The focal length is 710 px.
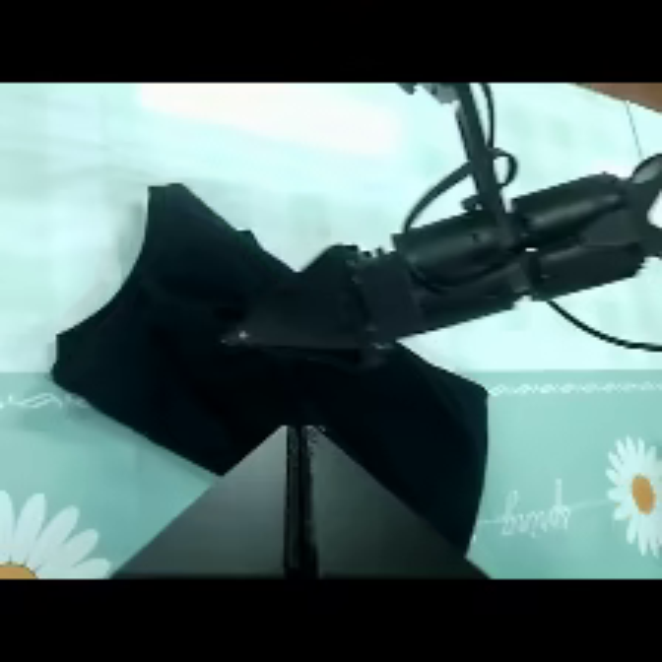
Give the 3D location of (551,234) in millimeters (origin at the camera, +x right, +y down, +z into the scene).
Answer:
(131, -58, 384)

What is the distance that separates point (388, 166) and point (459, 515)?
0.324 meters

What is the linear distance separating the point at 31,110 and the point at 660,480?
27.29 inches

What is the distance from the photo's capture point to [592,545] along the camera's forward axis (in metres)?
0.666

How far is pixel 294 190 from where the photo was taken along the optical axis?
600mm

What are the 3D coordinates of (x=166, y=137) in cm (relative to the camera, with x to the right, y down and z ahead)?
(-10.9, -15.8, 54.7)

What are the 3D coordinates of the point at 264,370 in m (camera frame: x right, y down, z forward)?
(-0.032, 0.021, 0.521)

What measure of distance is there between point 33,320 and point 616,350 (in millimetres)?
606

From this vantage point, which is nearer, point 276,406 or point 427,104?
point 276,406

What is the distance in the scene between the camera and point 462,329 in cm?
65.9

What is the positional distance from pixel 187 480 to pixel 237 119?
301mm

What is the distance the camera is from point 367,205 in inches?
25.29

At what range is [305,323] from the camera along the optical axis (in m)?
0.400

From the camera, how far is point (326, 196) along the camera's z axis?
2.030 ft

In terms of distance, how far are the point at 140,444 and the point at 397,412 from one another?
21.6 centimetres

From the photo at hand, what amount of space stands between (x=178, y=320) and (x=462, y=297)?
0.200 meters

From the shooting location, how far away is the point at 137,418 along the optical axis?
45.9 cm

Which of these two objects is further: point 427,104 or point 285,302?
point 427,104

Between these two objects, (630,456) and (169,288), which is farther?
(630,456)

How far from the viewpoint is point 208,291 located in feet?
1.665

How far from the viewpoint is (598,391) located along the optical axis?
738 mm
